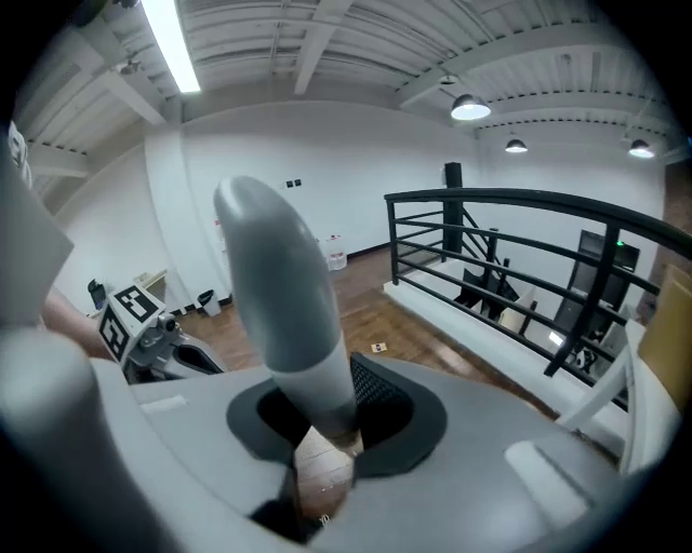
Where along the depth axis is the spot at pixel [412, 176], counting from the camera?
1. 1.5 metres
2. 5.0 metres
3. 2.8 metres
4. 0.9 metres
3
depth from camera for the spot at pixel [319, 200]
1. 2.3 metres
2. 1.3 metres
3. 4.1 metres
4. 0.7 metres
1
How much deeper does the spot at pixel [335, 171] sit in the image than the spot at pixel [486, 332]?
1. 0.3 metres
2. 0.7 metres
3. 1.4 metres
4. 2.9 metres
3
